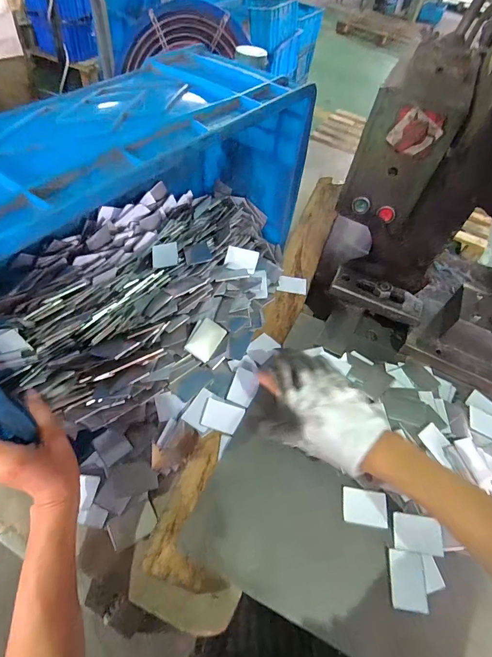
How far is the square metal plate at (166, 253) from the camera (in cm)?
48.8
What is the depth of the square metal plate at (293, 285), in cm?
57.9
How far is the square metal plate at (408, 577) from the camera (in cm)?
34.7
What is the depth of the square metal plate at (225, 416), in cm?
42.7
